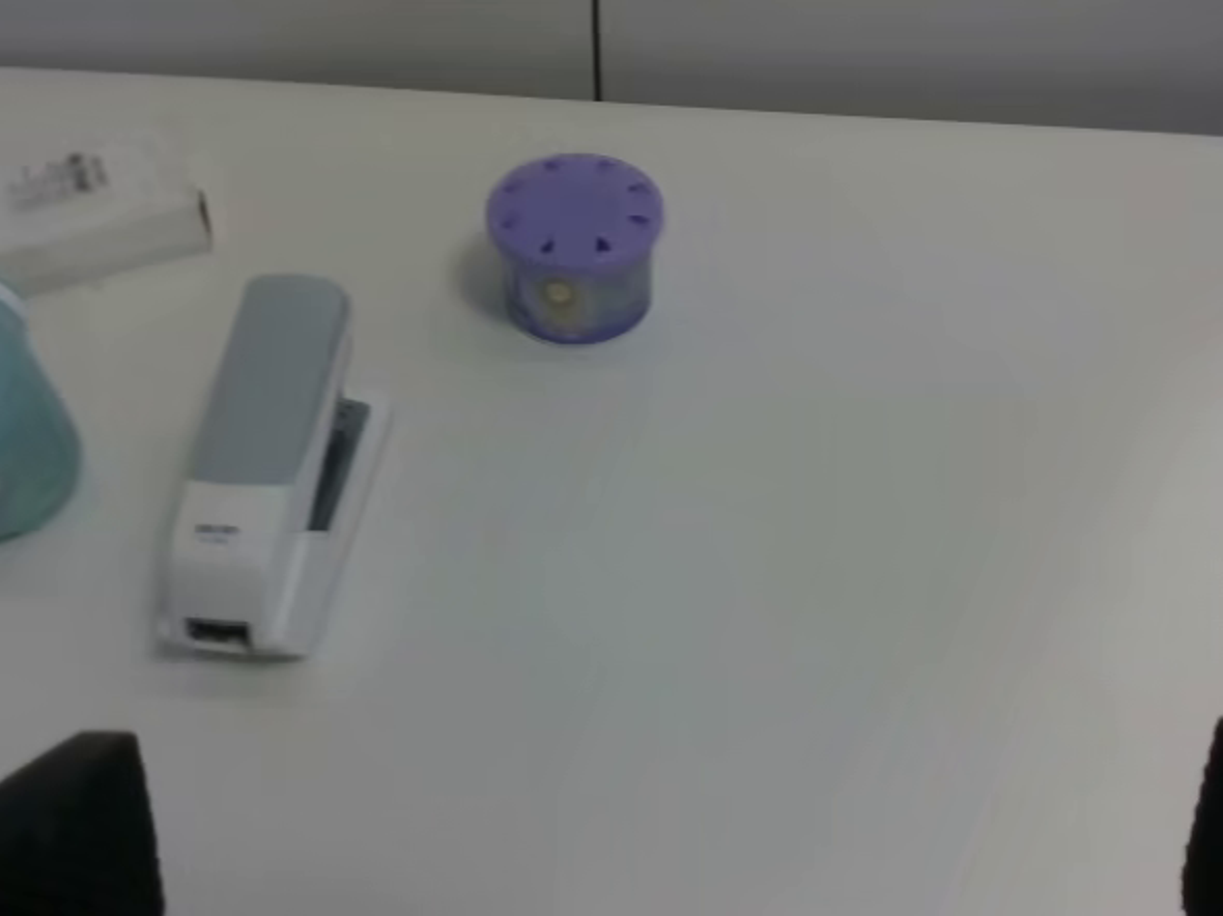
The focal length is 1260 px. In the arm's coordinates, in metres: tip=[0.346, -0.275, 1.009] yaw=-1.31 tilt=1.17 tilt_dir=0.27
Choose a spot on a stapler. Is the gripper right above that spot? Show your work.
Stapler: at (276, 463)
Going straight down, the gripper lands: below the image
Offset right in the image ≈ -0.120 m
Offset up in the image ≈ 0.235 m
Image right, in the arm's axes = (cos(yaw), sin(yaw)) = (cos(-1.31), sin(-1.31)) = (0.258, -0.966)
Image up, in the arm's axes = (-sin(yaw), cos(yaw)) = (0.966, 0.258)
Move = offset right × image right + offset up × image up = -0.120 × (0.258, -0.966) + 0.235 × (0.966, 0.258) = (0.196, 0.177) m
New position = tip + move = (0.346, -0.275) + (0.196, 0.177) = (0.542, -0.098) m
Distance to move = √(0.196² + 0.177²) = 0.264 m
Lined up (within 0.02 m)? 0.264 ≥ 0.02, so no
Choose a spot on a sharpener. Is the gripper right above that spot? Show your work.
Sharpener: at (27, 444)
Going straight down, the gripper lands: below the image
Offset right in the image ≈ -0.224 m
Offset up in the image ≈ 0.279 m
Image right, in the arm's axes = (cos(yaw), sin(yaw)) = (cos(-1.31), sin(-1.31)) = (0.258, -0.966)
Image up, in the arm's axes = (-sin(yaw), cos(yaw)) = (0.966, 0.258)
Move = offset right × image right + offset up × image up = -0.224 × (0.258, -0.966) + 0.279 × (0.966, 0.258) = (0.212, 0.288) m
New position = tip + move = (0.346, -0.275) + (0.212, 0.288) = (0.558, 0.013) m
Distance to move = √(0.212² + 0.288²) = 0.358 m
Lined up (within 0.02 m)? 0.358 ≥ 0.02, so no
